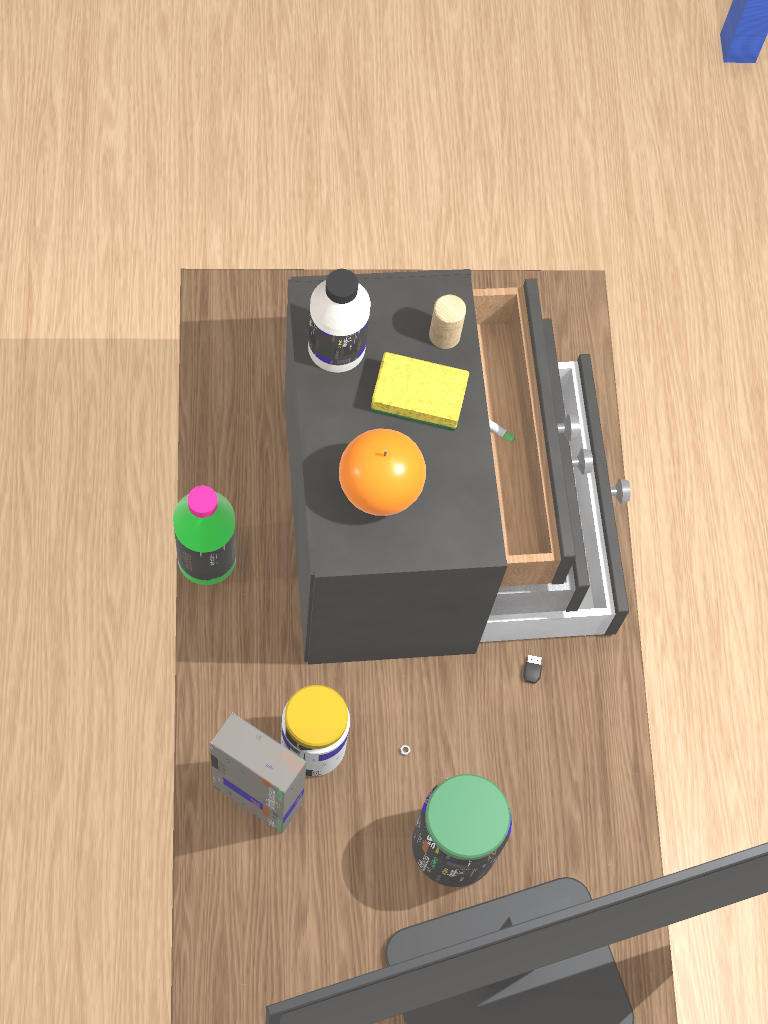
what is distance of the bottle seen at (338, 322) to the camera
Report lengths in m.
About 1.61 meters
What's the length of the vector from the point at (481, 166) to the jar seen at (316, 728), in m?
About 1.46 meters
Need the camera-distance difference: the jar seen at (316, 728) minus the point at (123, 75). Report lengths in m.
About -1.23 meters
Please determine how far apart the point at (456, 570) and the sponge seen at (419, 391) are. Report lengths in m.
About 0.18 meters
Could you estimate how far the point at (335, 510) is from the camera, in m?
About 1.64 meters
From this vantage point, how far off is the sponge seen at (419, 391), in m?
About 1.67 meters
